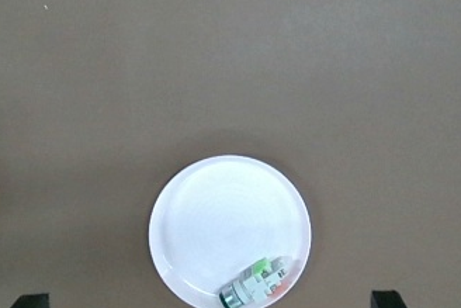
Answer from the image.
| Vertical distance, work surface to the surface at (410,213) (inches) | 0.0 |
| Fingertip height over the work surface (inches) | 18.3 |
